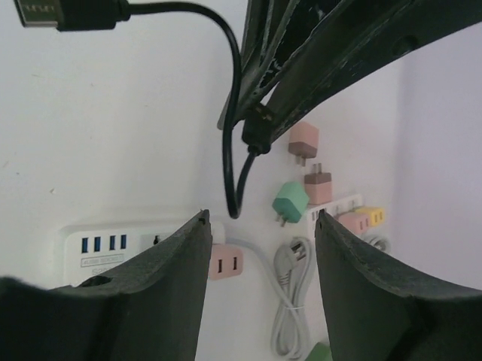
<question>If a depth map placed the plug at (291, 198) at the distance where the white power strip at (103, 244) really is, would the mapped distance for the plug be too low or too high? Answer in JSON.</question>
<answer>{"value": "too low"}</answer>
<question>Considering only the white power strip and the plug, is the white power strip in the foreground or the background? Answer in JSON.</question>
<answer>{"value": "the foreground"}</answer>
<question>In the camera image, with column numbers increasing rightward, does the white power strip have a larger or smaller column number than the gripper? Answer in JSON.</question>
<answer>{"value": "smaller"}</answer>
<question>Using clock directions with 12 straight ahead, is the white power strip nearer 3 o'clock or 9 o'clock for someone behind the camera facing the same way? Answer in JSON.</question>
<answer>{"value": "9 o'clock"}</answer>
